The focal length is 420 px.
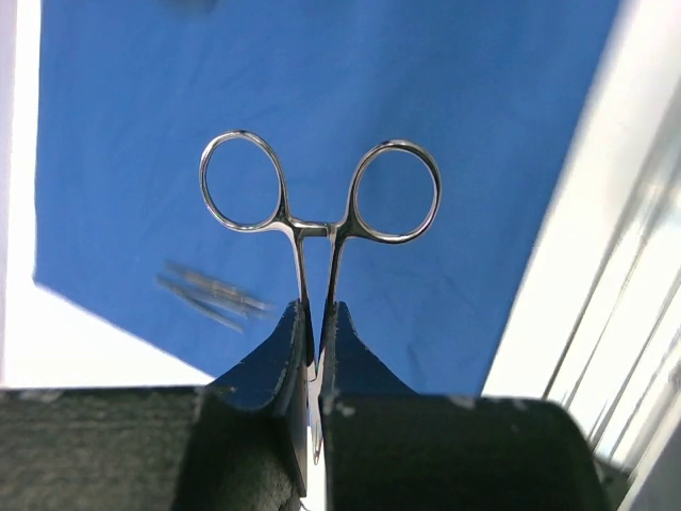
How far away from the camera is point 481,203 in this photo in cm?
33.3

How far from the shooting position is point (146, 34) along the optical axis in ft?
1.426

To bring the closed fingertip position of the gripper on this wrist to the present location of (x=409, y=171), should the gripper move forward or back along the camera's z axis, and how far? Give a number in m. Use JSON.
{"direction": "forward", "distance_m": 0.200}

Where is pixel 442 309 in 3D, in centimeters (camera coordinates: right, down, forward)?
(8.9, 4.2, 36.0)

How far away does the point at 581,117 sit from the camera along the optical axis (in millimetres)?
298

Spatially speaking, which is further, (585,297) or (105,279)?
(105,279)

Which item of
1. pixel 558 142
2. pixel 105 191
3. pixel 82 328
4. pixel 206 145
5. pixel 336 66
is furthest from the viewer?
pixel 82 328

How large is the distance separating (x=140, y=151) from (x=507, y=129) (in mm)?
380

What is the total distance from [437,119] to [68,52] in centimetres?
44.2

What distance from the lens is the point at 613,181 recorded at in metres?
0.299

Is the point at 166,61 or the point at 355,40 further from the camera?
the point at 166,61

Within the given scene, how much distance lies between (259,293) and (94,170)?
0.266 m

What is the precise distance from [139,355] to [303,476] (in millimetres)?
516

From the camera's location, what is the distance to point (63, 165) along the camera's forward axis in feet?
1.708

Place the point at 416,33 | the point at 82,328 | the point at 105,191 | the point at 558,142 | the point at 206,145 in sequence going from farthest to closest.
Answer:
the point at 82,328 → the point at 105,191 → the point at 206,145 → the point at 416,33 → the point at 558,142

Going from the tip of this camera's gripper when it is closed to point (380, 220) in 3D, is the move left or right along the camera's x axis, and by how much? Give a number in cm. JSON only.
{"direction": "right", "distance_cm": 4.2}

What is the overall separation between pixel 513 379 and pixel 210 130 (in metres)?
0.369

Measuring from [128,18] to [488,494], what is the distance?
0.548m

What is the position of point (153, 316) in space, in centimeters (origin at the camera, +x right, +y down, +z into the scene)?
(-22.1, 6.7, 49.8)

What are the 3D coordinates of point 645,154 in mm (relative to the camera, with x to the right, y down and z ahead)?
(215, -74, 289)

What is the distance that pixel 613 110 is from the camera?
11.46 inches

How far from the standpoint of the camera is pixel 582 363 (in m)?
0.330

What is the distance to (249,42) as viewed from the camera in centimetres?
38.9

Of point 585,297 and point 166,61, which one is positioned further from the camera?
point 166,61

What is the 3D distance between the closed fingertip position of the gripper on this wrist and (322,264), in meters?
0.246

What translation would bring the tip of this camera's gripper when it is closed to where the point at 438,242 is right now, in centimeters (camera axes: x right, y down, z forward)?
(8.9, -3.2, 20.1)

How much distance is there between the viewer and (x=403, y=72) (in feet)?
1.106
